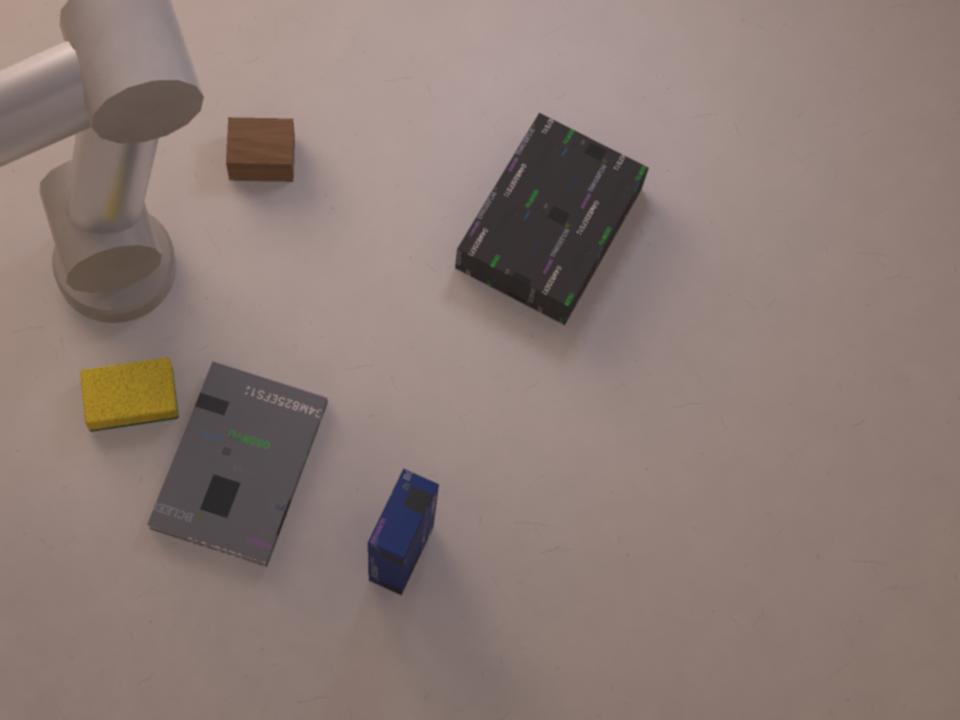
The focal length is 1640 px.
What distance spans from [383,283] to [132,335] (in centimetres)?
30.4

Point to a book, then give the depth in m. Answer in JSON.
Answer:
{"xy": [238, 464], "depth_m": 1.871}

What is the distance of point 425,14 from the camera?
211.3 centimetres

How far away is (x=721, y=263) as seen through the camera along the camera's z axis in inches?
79.31

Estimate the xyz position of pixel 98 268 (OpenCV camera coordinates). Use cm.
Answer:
(-42.2, -10.1, 181.2)

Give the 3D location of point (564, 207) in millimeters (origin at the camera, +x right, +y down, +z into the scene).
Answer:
(101, -182, 1963)

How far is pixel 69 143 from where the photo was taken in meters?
2.02

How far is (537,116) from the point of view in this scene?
78.87 inches

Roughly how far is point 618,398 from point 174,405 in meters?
0.52

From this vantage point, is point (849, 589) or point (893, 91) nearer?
point (849, 589)

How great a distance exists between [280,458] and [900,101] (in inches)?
36.17

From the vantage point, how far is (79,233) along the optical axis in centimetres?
178.9

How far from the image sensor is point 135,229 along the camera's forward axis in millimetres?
1802

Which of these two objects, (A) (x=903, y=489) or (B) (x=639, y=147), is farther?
(B) (x=639, y=147)

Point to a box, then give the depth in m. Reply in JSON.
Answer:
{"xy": [551, 218], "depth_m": 1.956}

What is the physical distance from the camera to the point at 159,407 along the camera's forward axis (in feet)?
6.16

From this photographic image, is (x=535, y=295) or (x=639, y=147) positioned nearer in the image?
(x=535, y=295)

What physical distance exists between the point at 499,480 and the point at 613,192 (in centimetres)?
37.5

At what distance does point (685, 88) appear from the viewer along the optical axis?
82.58 inches
